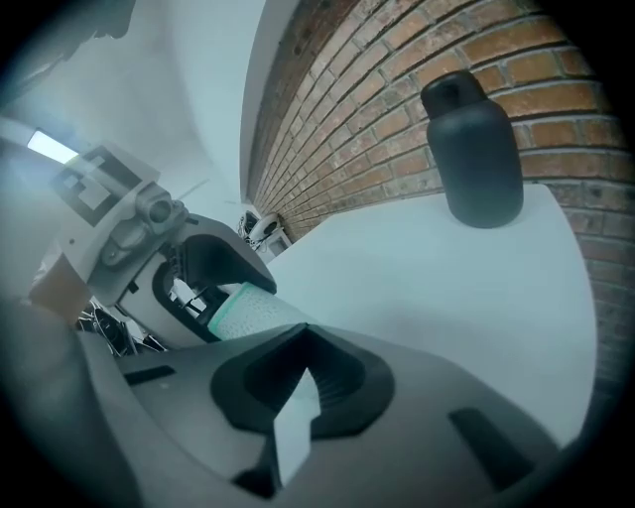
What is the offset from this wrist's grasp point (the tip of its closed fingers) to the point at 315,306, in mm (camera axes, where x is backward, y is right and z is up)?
(-148, 10, -40)

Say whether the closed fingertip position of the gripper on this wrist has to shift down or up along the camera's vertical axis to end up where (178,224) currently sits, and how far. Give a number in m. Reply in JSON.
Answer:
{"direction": "up", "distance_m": 0.078}

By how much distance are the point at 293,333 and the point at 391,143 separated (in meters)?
0.48

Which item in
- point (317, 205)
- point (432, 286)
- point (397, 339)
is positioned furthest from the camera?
point (317, 205)

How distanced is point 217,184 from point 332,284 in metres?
2.73

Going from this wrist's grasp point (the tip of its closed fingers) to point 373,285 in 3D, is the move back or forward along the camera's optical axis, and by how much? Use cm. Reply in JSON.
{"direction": "forward", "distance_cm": 10.8}

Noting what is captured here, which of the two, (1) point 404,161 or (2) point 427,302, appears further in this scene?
(1) point 404,161

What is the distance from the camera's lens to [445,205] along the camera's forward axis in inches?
10.02

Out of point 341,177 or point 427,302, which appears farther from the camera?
point 341,177

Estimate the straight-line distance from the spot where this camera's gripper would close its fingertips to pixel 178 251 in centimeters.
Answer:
12.7

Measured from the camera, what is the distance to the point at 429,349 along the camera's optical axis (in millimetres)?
100

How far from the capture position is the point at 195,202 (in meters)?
2.00

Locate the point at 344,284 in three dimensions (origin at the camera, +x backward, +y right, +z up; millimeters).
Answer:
(-260, 56, -55)

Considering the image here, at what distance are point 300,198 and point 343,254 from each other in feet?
2.36

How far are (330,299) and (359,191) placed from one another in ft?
1.50

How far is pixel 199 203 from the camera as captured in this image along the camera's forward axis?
6.667ft

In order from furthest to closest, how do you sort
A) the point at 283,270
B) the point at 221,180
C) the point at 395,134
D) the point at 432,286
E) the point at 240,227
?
the point at 221,180
the point at 240,227
the point at 283,270
the point at 395,134
the point at 432,286

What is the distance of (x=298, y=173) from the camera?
0.78m

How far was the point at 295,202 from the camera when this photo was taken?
105.7cm

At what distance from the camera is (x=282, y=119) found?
559 mm

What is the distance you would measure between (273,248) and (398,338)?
1894 millimetres

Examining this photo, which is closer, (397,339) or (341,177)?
(397,339)

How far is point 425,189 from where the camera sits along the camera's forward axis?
33.9cm

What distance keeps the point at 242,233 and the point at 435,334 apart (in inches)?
70.79

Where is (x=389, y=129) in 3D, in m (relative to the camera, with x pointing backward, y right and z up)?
(-0.305, 0.203, 0.330)

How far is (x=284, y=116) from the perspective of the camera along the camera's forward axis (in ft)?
1.76

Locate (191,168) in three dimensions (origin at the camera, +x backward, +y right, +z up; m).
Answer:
(-1.879, -2.005, 1.412)
